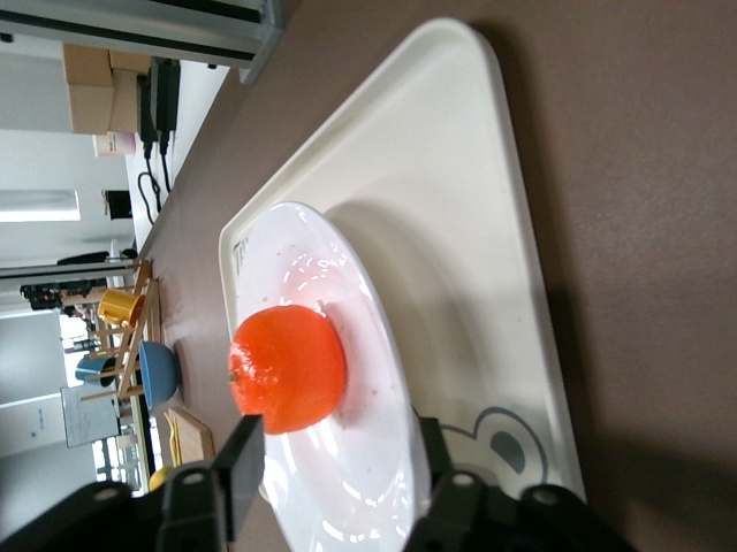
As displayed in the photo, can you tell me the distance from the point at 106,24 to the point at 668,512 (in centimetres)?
37.7

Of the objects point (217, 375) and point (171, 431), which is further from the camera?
point (171, 431)

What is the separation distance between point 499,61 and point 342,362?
0.168 metres

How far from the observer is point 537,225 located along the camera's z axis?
0.151 meters

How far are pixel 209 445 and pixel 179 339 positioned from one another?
0.219 metres

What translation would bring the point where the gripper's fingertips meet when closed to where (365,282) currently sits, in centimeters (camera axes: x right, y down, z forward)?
(0.8, -5.8, 1.7)

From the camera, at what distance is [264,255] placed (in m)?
0.285

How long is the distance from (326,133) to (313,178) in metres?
0.038

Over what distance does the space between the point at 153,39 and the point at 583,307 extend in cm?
32.3

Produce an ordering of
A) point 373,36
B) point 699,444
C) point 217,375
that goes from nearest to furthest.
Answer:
point 699,444 < point 373,36 < point 217,375

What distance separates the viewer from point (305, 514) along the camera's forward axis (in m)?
0.281

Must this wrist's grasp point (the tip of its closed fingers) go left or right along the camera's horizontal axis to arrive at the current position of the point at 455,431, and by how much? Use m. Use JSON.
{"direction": "right", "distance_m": 0.047}

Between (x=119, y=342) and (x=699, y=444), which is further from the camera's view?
(x=119, y=342)

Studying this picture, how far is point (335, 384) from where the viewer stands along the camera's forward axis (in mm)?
248

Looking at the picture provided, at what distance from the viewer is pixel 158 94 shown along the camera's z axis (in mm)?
683

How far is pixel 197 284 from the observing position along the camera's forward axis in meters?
0.600

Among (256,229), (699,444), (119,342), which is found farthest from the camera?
(119,342)

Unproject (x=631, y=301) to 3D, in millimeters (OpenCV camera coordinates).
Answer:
(75, 7, 128)

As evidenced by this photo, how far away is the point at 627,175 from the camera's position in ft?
0.410

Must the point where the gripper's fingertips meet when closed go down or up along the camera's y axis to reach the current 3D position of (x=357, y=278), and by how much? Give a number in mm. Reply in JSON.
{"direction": "up", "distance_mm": 59}

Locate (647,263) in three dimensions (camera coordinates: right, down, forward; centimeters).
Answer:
(7.7, -0.4, 12.3)

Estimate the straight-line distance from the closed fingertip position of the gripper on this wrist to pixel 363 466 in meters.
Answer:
0.097

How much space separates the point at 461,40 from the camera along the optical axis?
16.4cm

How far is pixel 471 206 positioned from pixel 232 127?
31.0cm

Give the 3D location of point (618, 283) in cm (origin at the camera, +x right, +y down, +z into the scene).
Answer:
(7.3, 0.2, 13.0)

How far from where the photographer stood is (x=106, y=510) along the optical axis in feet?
0.332

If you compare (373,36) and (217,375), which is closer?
(373,36)
